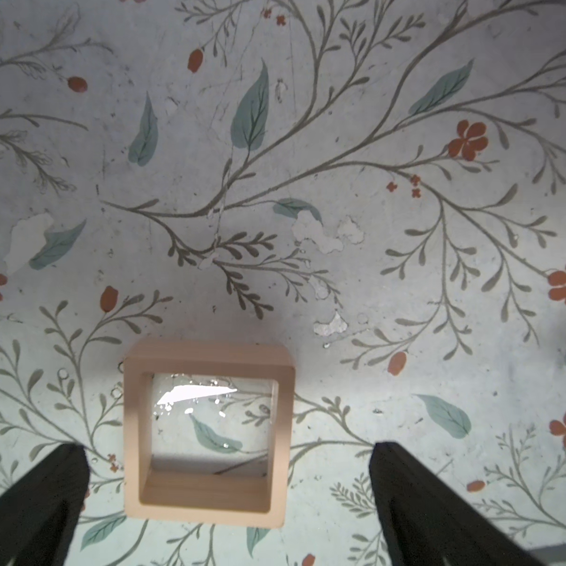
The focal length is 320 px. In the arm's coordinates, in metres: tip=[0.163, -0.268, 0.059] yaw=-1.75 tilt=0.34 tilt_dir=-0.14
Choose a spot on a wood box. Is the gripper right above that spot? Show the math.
Wood box: pixel (205, 434)
Going straight down, the gripper lands at: (239, 381)
Error right in the image: about -0.016 m
Error up in the image: about -0.024 m
Image right, in the arm's axes = (cos(yaw), sin(yaw)) = (cos(-1.75), sin(-1.75)) = (-0.178, -0.984)
Image up, in the arm's axes = (-sin(yaw), cos(yaw)) = (0.984, -0.178)
Move = error right * image right + error up * image up = -0.016 * (-0.178, -0.984) + (-0.024) * (0.984, -0.178) = (-0.021, 0.020) m
Goal = tip + move = (0.163, -0.268) + (-0.021, 0.020) = (0.142, -0.248) m
Length of the move = sqrt((-0.021)^2 + 0.020^2) = 0.029 m
Lined up (within 0.02 m)? 0.029 >= 0.02, so no
